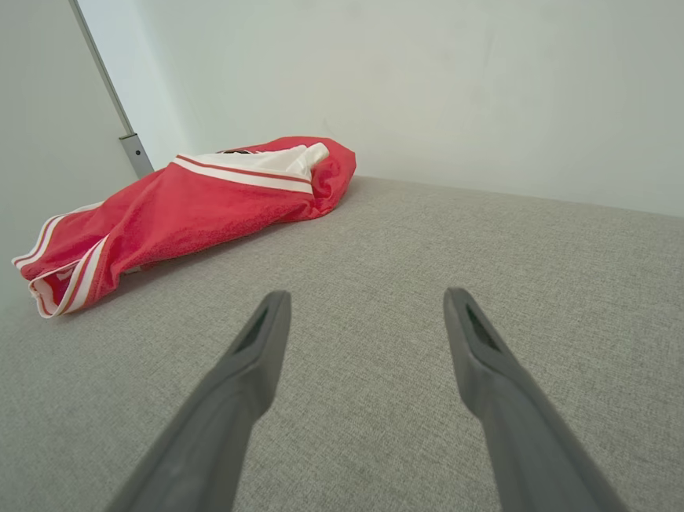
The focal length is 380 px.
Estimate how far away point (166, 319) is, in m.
0.293
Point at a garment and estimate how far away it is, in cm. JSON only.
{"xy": [192, 206], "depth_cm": 35.6}
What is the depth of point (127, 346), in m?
0.276
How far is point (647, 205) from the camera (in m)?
0.468
